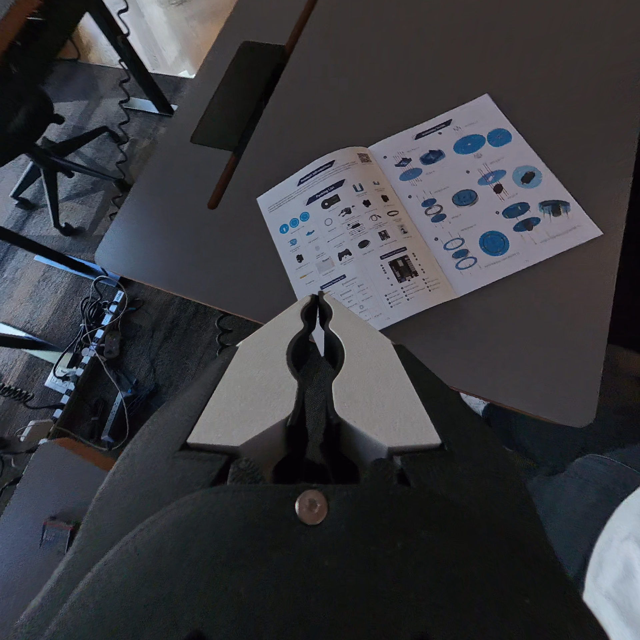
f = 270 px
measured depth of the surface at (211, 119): 50.3 cm
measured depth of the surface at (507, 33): 46.0 cm
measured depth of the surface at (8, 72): 78.1 cm
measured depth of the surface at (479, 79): 44.5 cm
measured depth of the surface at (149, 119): 162.1 cm
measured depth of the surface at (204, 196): 46.3 cm
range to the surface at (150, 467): 6.0 cm
